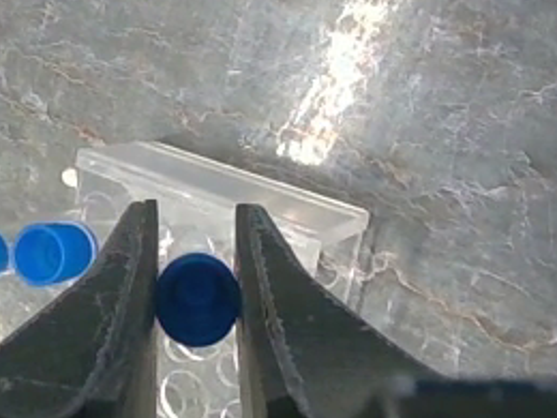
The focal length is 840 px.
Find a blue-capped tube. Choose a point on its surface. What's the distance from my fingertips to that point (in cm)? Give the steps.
Where the fingertips would meet: at (201, 224), depth: about 14.9 cm
Blue-capped tube: at (198, 299), depth: about 11.8 cm
Forward = object depth - fingertip depth = 11.8 - 14.9 = -3.1 cm
Right of the fingertips: about 0.0 cm
Down from the fingertips: about 0.6 cm
Total distance = sqrt(forward^2 + right^2 + down^2) = sqrt((-3.1)^2 + 0.0^2 + 0.6^2) = 3.2 cm
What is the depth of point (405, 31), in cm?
22.0
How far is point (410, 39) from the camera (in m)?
0.220
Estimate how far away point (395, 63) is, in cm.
22.2
